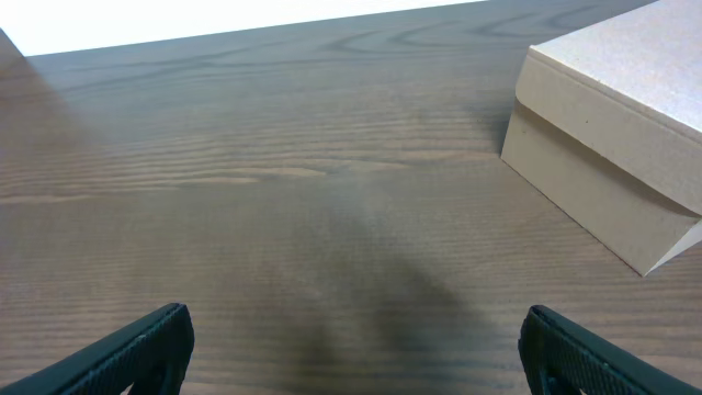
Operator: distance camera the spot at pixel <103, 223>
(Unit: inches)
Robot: Close to 12.1 in.
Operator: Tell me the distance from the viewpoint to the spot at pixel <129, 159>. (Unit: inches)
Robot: The camera is 14.3 in from the spot at pixel <129, 159>.
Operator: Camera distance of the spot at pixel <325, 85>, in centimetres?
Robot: Depth: 42.1 cm.
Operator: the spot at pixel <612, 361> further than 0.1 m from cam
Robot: no
